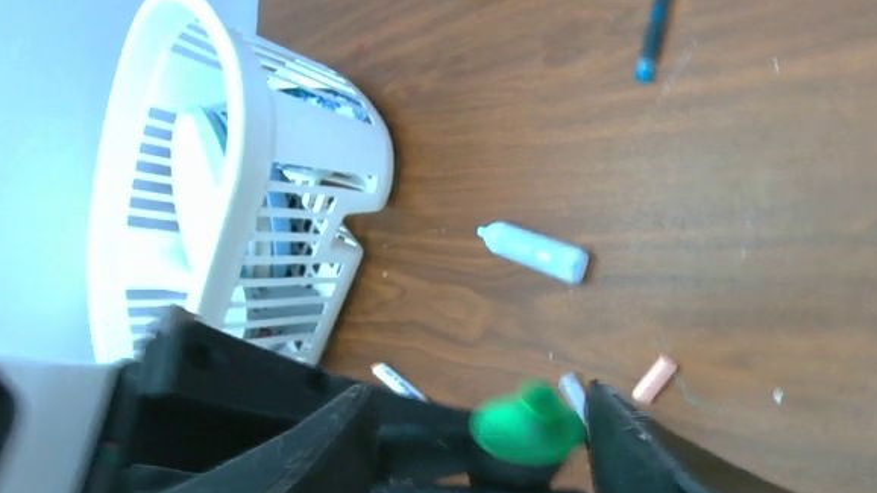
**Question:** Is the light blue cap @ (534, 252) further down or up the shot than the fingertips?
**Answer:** Up.

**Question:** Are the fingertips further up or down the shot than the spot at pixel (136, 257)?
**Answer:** Down.

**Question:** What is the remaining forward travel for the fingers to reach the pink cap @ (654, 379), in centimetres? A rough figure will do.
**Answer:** About 12cm.

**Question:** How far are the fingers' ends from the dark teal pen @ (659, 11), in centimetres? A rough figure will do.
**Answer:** About 31cm.

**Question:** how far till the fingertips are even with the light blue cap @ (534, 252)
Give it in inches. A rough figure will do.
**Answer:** About 9in.

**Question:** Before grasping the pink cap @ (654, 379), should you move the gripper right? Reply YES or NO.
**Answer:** YES.

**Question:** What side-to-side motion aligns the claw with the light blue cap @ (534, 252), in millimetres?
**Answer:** Right by 35mm.

